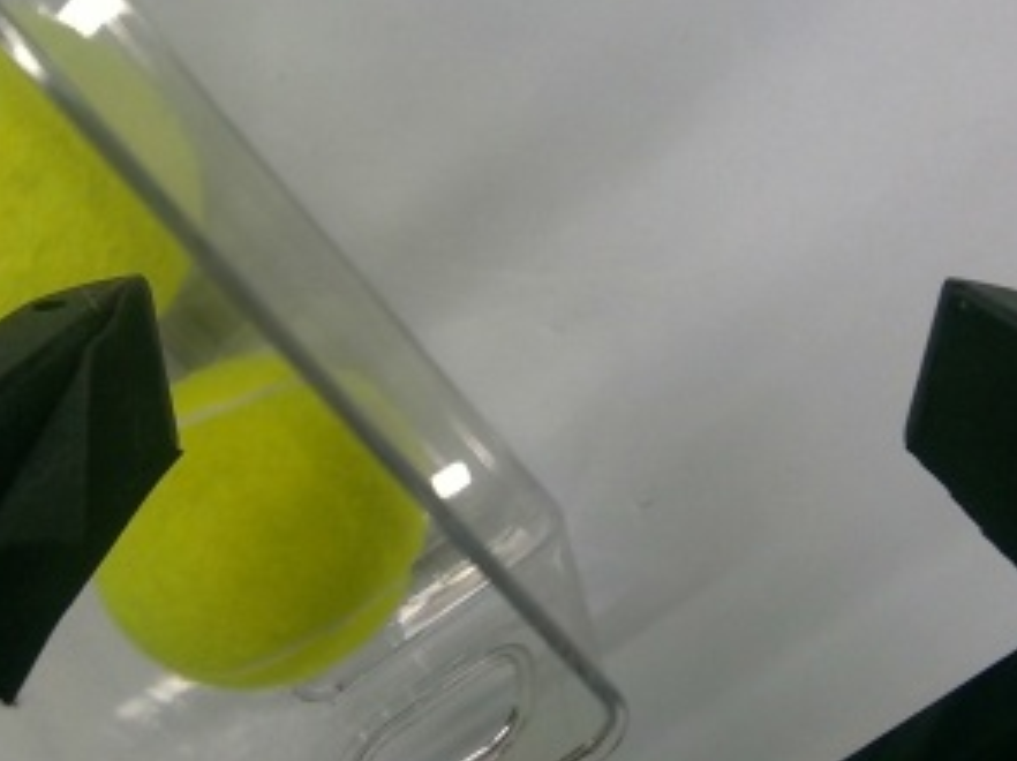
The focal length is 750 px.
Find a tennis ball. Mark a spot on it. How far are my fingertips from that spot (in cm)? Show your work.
Where the fingertips would meet: at (542, 317), depth ≈ 10.8 cm
Tennis ball: at (257, 569), depth ≈ 13.6 cm
Forward = object depth - fingertip depth = 13.6 - 10.8 = 2.8 cm
Right of the fingertips ≈ -5.0 cm
Down from the fingertips ≈ 4.4 cm
Distance = sqrt(forward^2 + right^2 + down^2) = sqrt(2.8^2 + (-5.0)^2 + 4.4^2) = 7.2 cm
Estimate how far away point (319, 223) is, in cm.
17.8
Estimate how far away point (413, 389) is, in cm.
19.1
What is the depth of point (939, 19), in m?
0.173
